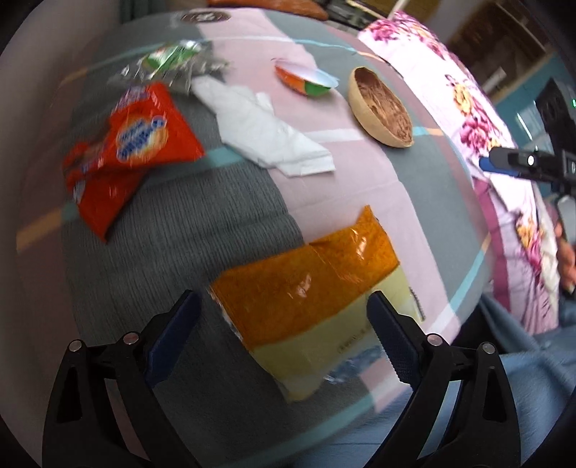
The white tissue at x=266, y=133 is at a depth of 14.7 centimeters.
Seen from the camera, the point at x=202, y=125 lies at a depth of 14.7 centimeters.
From the camera's viewpoint, the closer of the red biscuit packet at x=133, y=151 and the small tipped cup at x=306, y=77 is the red biscuit packet.
Looking at the point at x=165, y=300 and the point at x=430, y=231, the camera sits closer to the point at x=165, y=300.
The distance from the camera to the point at x=401, y=181 is 19.8 centimeters.
Between the point at x=314, y=132 and the point at x=98, y=211, the one closer to the camera is the point at x=98, y=211.
The segment joining the small tipped cup at x=306, y=77 and the red biscuit packet at x=133, y=151 has a length of 16.7 centimeters.
